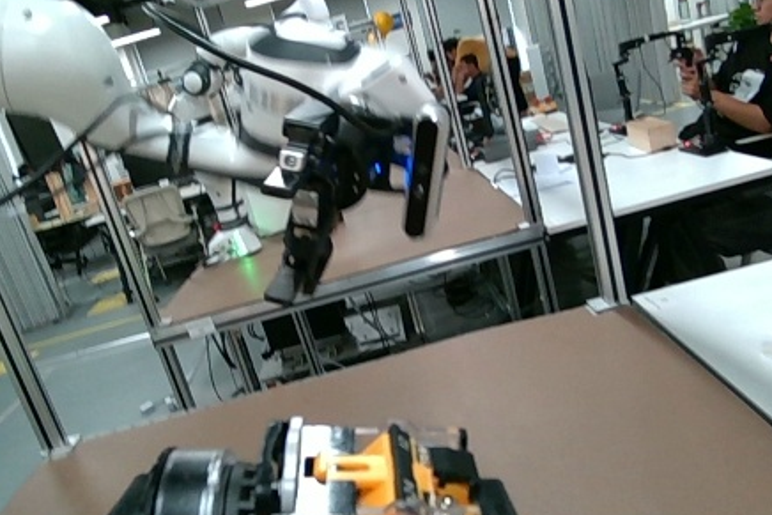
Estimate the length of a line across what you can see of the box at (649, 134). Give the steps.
Actual span ~ 18.3 cm
Opposite edges: (627, 134), (675, 134)
Span in pixels = 675 - 627 = 48 px
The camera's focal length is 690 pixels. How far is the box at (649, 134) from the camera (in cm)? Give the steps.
Distance from the camera = focal length * actual span / span in pixels = 690 * 18.3 / 48 = 263.1 cm
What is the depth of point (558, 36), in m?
1.210
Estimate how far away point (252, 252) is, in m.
2.714
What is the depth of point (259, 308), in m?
2.009
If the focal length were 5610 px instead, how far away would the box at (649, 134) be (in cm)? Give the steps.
Distance from the camera = focal length * actual span / span in pixels = 5610 * 18.3 / 48 = 2138.8 cm
